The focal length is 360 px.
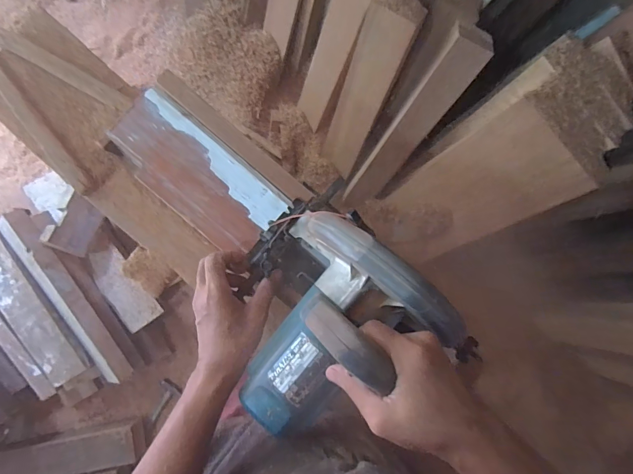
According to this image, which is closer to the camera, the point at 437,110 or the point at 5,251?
the point at 437,110

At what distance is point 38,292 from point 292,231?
0.947 meters

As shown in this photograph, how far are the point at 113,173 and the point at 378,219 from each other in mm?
696

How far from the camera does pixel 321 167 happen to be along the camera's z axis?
3.409 ft

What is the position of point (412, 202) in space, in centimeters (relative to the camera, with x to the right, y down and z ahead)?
(24.8, -9.1, 93.4)

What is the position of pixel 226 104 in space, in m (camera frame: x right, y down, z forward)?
(-0.274, -0.403, 1.089)

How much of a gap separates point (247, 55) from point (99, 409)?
119.4 cm

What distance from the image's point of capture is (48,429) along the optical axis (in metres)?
1.177

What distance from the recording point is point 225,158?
47.4cm

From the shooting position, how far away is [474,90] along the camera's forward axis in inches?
35.86

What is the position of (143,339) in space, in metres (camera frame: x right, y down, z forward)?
(-0.541, 0.323, 1.126)

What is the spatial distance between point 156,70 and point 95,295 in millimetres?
717

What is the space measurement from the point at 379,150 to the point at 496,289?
0.641 metres

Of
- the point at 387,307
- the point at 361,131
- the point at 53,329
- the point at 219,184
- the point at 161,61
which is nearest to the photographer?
the point at 387,307

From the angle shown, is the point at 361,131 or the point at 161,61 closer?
the point at 361,131

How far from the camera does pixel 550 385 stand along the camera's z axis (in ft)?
4.498

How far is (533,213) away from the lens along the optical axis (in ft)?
2.533

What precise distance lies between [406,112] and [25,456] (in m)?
1.460

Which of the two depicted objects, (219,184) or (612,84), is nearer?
(219,184)

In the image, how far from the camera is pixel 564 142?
2.171ft

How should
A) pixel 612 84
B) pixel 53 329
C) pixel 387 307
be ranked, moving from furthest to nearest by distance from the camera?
pixel 53 329, pixel 612 84, pixel 387 307

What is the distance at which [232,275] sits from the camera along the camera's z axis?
472 mm

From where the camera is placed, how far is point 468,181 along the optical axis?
827mm
